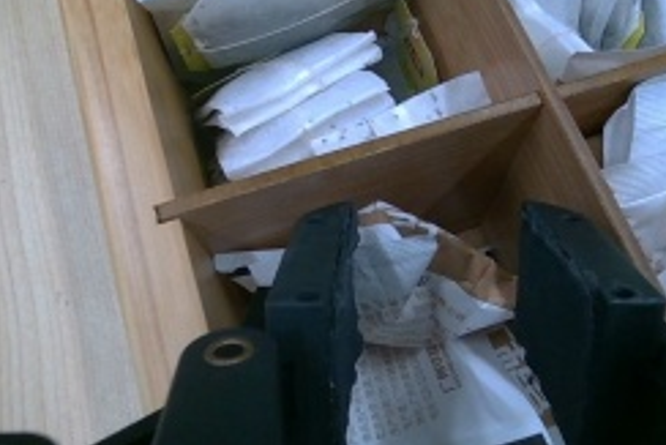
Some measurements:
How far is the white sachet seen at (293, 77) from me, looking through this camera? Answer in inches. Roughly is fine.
5 in
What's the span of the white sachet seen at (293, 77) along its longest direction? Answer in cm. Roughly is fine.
4 cm
